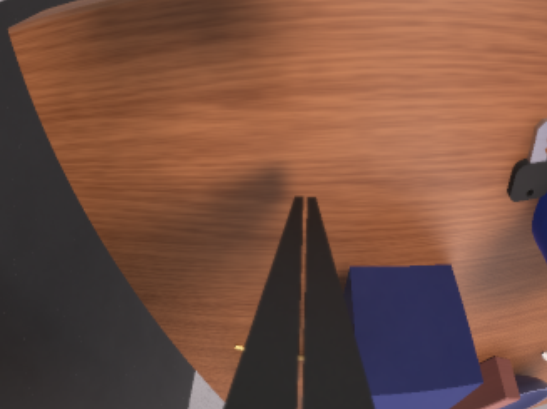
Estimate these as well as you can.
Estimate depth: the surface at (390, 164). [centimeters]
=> 12.7 centimetres
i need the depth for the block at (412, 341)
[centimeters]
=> 13.8 centimetres
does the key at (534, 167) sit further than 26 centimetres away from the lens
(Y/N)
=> N
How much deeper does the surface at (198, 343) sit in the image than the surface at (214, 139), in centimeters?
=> 12.2 centimetres
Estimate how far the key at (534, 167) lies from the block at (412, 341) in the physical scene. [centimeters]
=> 8.7 centimetres
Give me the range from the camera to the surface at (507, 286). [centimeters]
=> 18.1 centimetres
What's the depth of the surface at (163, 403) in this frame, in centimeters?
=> 51.0 centimetres
